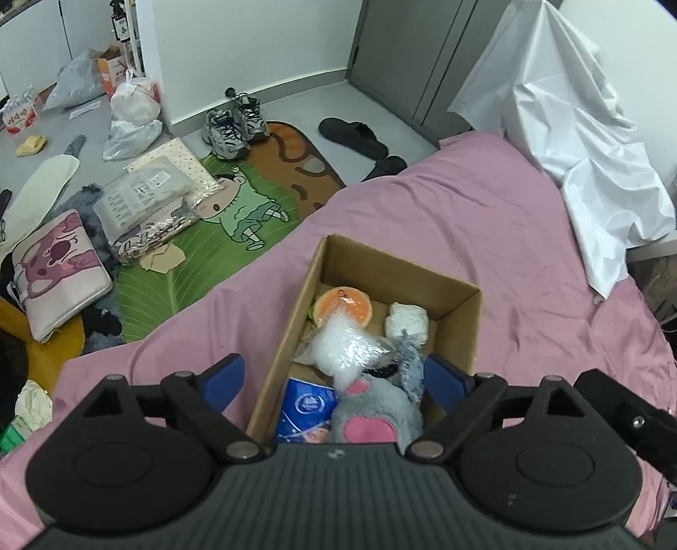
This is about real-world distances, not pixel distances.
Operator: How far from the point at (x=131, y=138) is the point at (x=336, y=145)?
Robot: 30.7 in
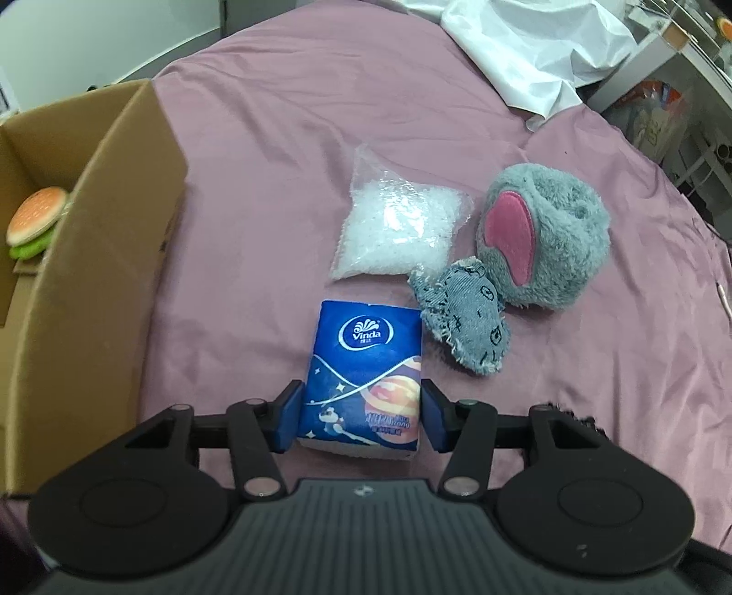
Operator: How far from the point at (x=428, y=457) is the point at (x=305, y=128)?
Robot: 9.3 in
